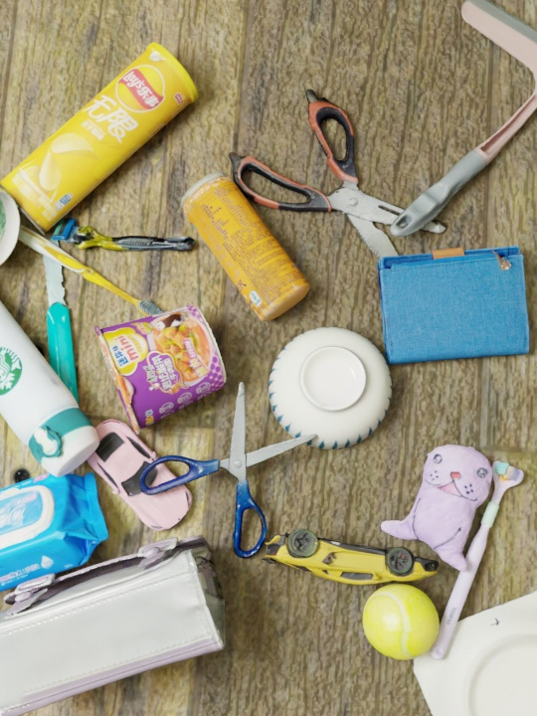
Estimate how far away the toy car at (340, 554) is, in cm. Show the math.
Edges: (265, 544), (434, 574)
Physical span across the view ≈ 15.4 cm
Span in pixels = √((434 - 265)² + (574 - 544)²) = 172 px
Focal length ≈ 910 px
Depth = focal length × physical span / span in pixels = 910 × 15.4 / 172 = 81.5 cm
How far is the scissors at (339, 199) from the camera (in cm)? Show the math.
Edges: (230, 154), (396, 254)
Physical span across the view ≈ 19.3 cm
Span in pixels = √((396 - 230)² + (254 - 154)²) = 194 px
Depth = focal length × physical span / span in pixels = 910 × 19.3 / 194 = 90.5 cm
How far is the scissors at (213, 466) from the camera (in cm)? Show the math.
Edges: (142, 468), (261, 548)
Physical span across the view ≈ 13.2 cm
Span in pixels = √((261 - 142)² + (548 - 468)²) = 143 px
Depth = focal length × physical span / span in pixels = 910 × 13.2 / 143 = 84.0 cm
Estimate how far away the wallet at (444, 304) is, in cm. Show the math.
Edges: (380, 304), (526, 304)
Physical span across the view ≈ 13.8 cm
Span in pixels = 526 - 380 = 146 px
Depth = focal length × physical span / span in pixels = 910 × 13.8 / 146 = 86.0 cm
